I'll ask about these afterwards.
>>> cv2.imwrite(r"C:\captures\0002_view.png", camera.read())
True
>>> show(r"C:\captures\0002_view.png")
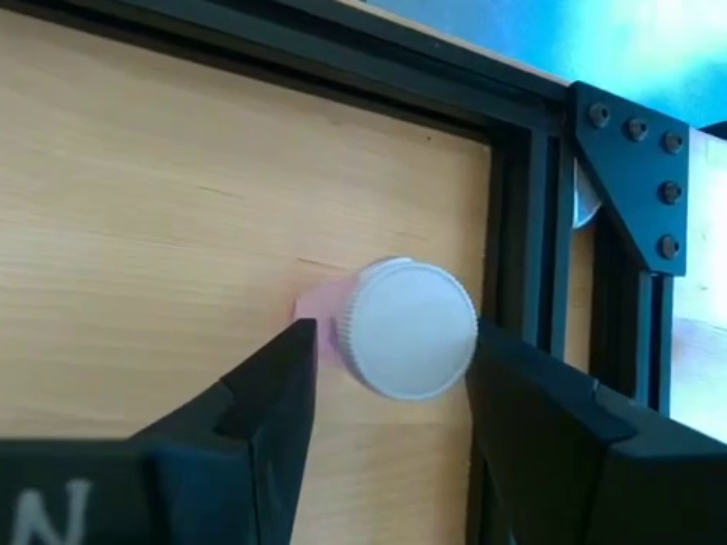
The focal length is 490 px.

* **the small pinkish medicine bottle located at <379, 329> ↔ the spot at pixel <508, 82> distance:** 12 centimetres
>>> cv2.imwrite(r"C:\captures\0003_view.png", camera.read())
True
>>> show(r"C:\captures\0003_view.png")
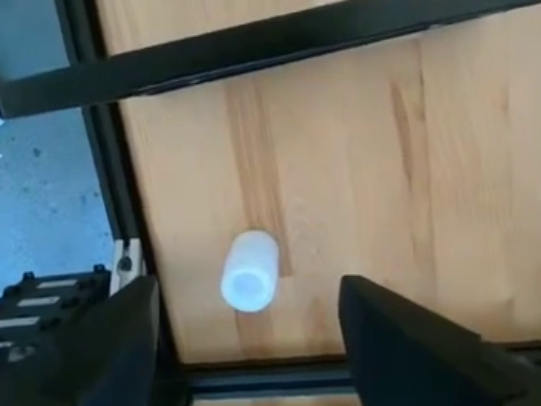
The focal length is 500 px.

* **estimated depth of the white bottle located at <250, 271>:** 29 centimetres
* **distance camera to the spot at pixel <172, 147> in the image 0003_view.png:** 33 centimetres
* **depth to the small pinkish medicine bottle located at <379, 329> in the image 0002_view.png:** 9 centimetres
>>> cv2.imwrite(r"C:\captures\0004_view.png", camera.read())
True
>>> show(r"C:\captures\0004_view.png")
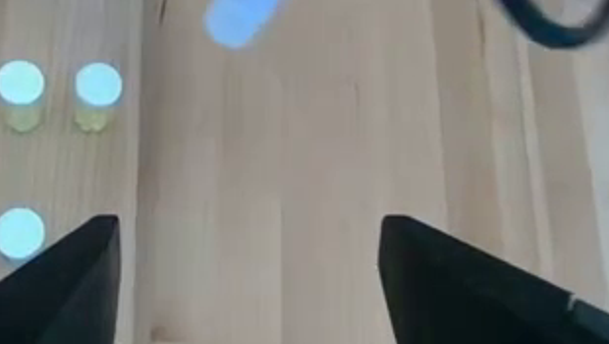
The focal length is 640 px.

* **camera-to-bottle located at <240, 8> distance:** 34 centimetres
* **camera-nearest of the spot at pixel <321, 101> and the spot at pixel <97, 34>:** the spot at pixel <97, 34>
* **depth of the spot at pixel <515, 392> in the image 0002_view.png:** 8 centimetres
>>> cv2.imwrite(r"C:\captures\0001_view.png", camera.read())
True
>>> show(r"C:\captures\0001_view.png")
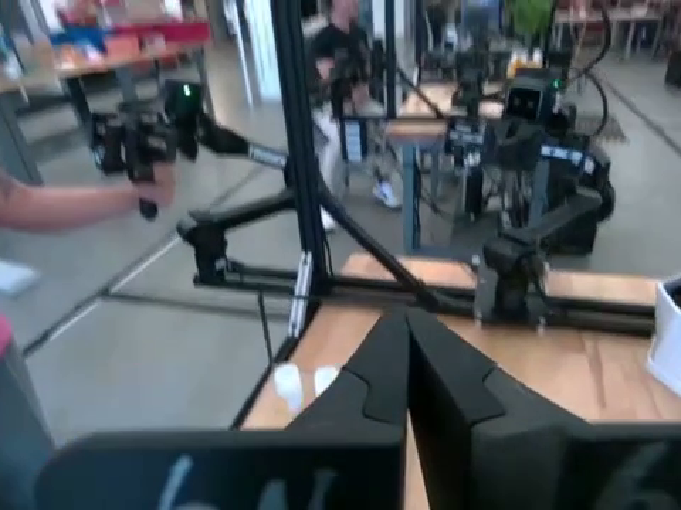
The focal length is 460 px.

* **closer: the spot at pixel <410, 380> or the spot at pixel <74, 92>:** the spot at pixel <410, 380>
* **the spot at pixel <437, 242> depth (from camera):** 247 centimetres
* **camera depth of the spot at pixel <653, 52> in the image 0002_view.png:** 146 centimetres
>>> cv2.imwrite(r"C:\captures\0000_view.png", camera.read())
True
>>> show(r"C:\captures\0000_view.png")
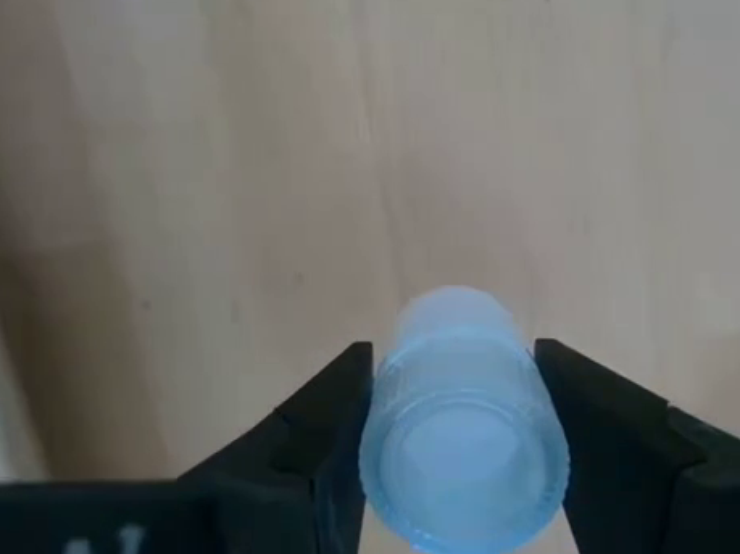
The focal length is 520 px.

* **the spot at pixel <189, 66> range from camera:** 18 centimetres
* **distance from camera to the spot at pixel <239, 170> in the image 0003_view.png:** 33 centimetres
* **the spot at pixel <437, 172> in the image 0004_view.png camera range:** 55 centimetres
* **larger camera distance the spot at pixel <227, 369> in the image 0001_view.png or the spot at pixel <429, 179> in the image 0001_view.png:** the spot at pixel <429, 179> in the image 0001_view.png
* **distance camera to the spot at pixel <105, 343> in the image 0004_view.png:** 10 centimetres
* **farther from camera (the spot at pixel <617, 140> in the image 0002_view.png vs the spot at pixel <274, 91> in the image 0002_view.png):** the spot at pixel <617, 140> in the image 0002_view.png
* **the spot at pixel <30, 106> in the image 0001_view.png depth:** 413 centimetres
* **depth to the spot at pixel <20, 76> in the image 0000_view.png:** 18 centimetres
